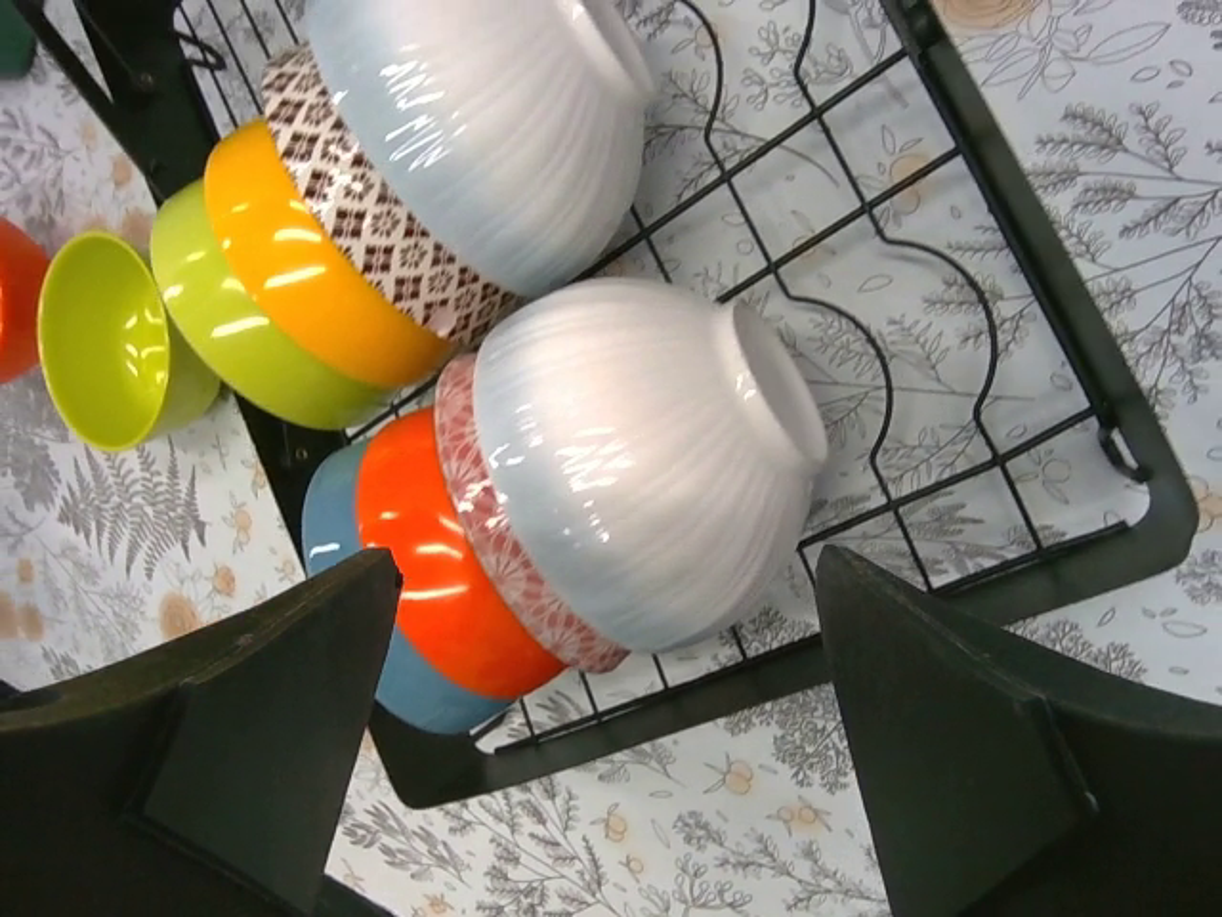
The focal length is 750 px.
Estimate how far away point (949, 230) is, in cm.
25.3
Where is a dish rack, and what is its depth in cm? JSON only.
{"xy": [163, 65], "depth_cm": 35.6}
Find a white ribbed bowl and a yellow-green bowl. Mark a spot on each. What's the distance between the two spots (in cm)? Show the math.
White ribbed bowl: pixel (652, 428), depth ≈ 18.5 cm
Yellow-green bowl: pixel (128, 383), depth ≈ 42.9 cm
Difference in the image plane ≈ 29.2 cm
Depth difference = 42.9 - 18.5 = 24.4 cm
Total distance = √(difference in the image plane² + depth difference²) = √(29.2² + 24.4²) = 38.1 cm
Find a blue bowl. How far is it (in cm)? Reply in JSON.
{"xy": [329, 516], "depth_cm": 24.0}
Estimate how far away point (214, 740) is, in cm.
8.2
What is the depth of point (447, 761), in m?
0.317
